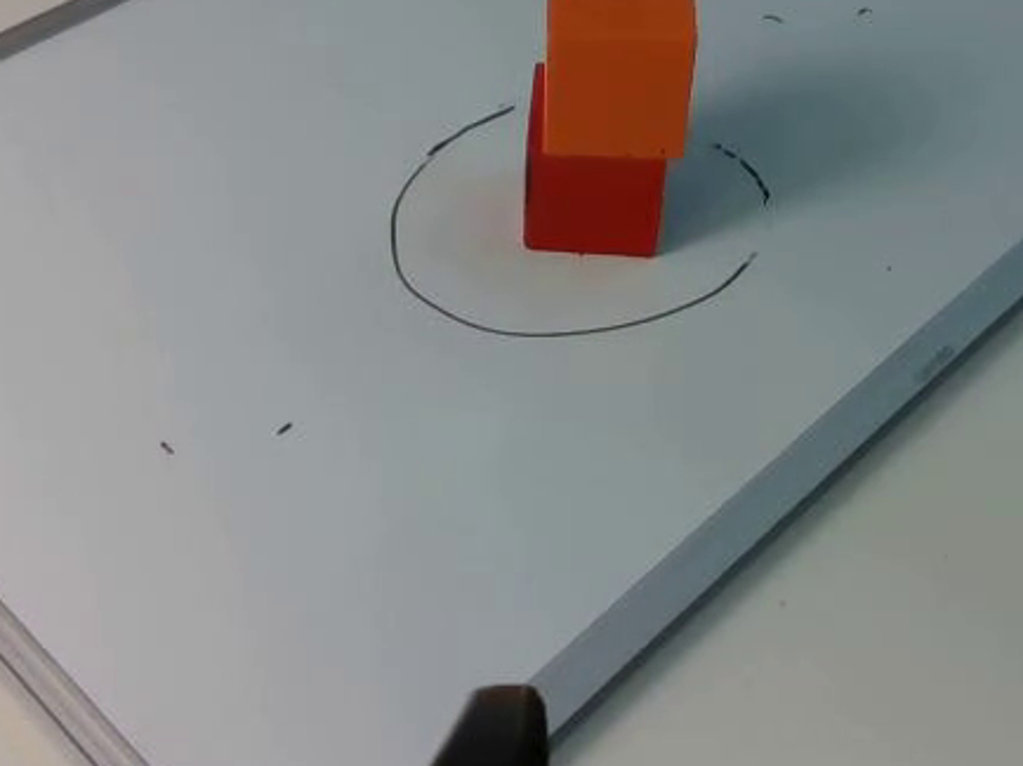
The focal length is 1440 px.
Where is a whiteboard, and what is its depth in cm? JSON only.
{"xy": [274, 458], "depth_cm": 47.8}
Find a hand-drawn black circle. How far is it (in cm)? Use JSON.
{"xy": [604, 328], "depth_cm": 52.1}
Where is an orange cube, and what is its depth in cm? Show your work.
Position in the image: (621, 5)
Edges: (549, 53), (695, 56)
Size in the image = sqrt((695 - 549)^2 + (56 - 53)^2) = 146 px
Physical size ≈ 4.8 cm
Distance = focal length * physical size / size in the image = 1440 * 4.8 / 146 = 47.3 cm
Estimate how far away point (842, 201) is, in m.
0.57
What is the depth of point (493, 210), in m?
0.56
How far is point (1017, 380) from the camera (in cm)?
52.0
